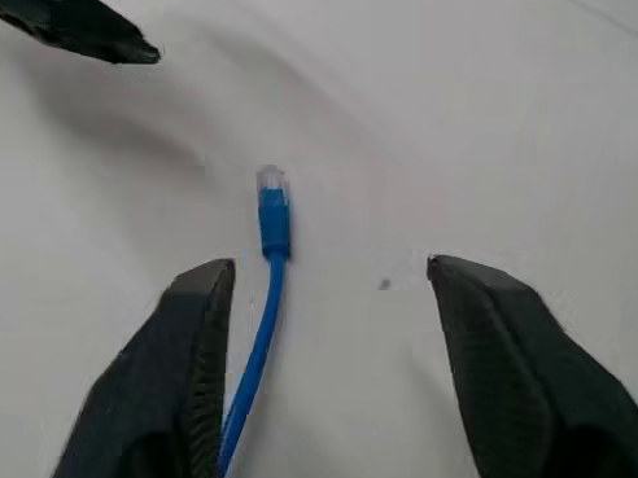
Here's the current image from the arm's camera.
1. Estimate the camera's range to the surface at <47, 159>.
[A] 12.9 in
[B] 8.3 in
[C] 19.9 in
B
2. Relative to the camera, is the surface at <341, 444> nearer than the surface at <117, 364>?
[A] Yes
[B] No
B
3. Between the surface at <514, 378> and the surface at <317, 275>, which is further from where the shot was taken?
[A] the surface at <514, 378>
[B] the surface at <317, 275>
B
4. How far does the camera sit from the surface at <169, 330>?
[A] 1.8 in
[B] 1.2 in
[C] 2.7 in
C
5. Depth estimate for the surface at <288, 180>, please.
[A] 8.1 in
[B] 13.7 in
[C] 4.8 in
A
6. Roughly how far is the surface at <514, 378> from the surface at <317, 275> in the actual scene?
[A] 9.0 in
[B] 4.5 in
[C] 6.4 in
[D] 12.8 in
B
7. Give an estimate of the distance between the surface at <169, 330> and the surface at <117, 364>.
0.3 in
